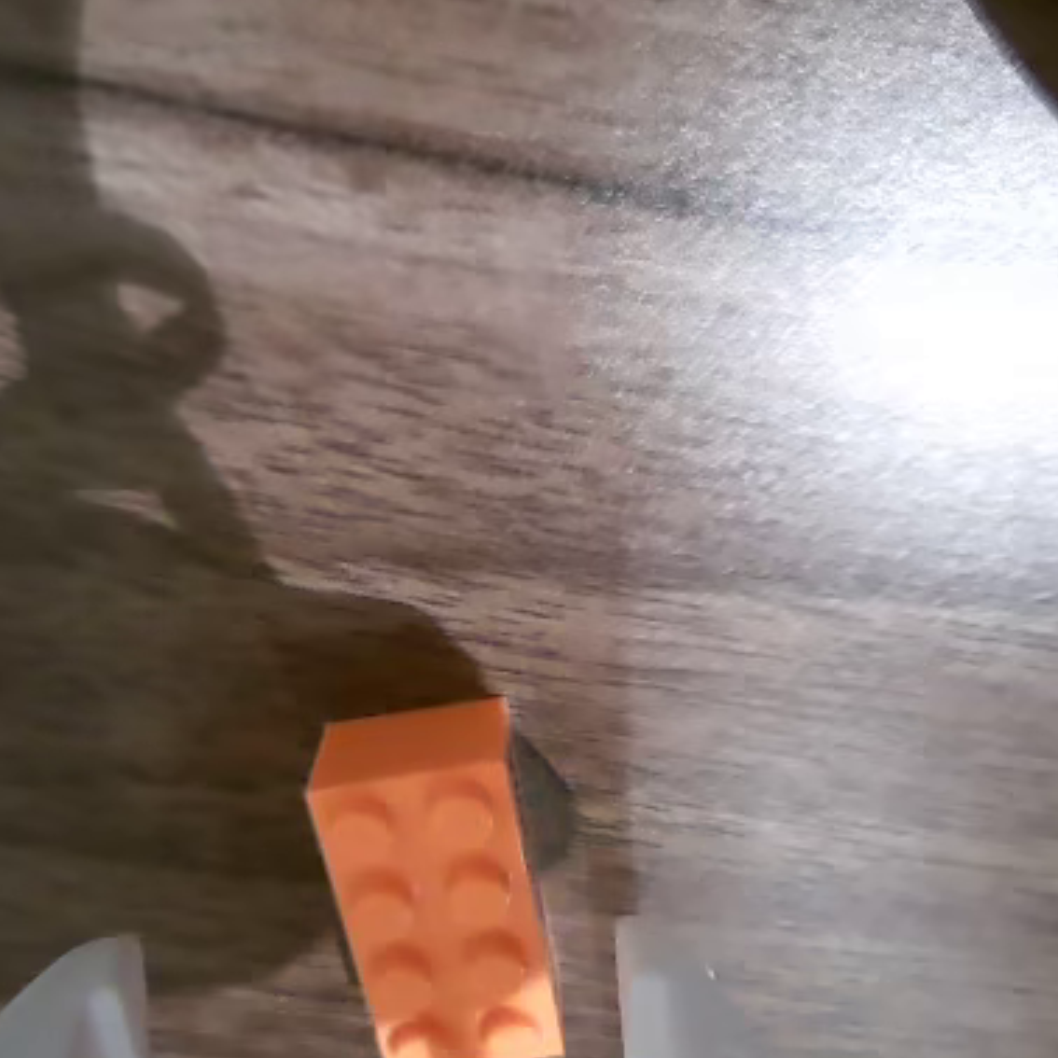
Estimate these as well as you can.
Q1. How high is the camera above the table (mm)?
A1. 95

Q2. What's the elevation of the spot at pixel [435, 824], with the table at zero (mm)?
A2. 19

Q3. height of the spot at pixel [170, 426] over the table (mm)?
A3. 0

